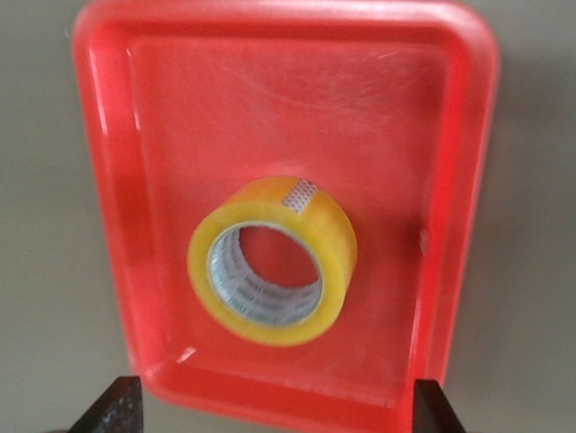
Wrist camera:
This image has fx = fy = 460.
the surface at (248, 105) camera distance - 0.322 m
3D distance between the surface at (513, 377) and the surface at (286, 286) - 0.189 m
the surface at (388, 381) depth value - 0.379 m
